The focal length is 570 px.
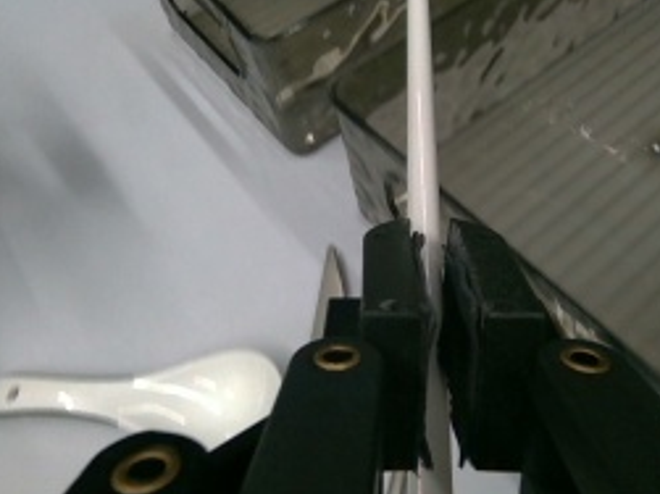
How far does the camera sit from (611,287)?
23.0 centimetres

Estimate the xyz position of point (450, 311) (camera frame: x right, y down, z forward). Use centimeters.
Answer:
(1.9, 1.0, 8.7)

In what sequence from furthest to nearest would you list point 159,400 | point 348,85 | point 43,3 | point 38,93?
point 43,3
point 38,93
point 159,400
point 348,85

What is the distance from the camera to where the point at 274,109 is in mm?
269

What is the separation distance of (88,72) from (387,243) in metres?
0.327

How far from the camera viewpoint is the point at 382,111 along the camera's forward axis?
0.231 metres

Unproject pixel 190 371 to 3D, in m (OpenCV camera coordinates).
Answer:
(-0.056, 0.051, 0.240)

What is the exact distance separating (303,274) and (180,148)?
0.109 metres

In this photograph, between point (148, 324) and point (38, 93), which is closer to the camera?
point (148, 324)

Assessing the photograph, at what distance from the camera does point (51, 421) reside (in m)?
0.246

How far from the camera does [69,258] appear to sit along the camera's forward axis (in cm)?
28.7

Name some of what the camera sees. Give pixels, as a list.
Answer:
- chopstick [419, 106]

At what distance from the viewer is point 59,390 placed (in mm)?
237

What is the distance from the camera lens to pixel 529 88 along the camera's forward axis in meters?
0.292

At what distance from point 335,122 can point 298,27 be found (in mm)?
64

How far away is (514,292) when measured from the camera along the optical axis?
0.075 m

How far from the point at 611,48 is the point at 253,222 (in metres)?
0.213

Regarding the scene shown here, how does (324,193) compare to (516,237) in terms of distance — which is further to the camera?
(324,193)
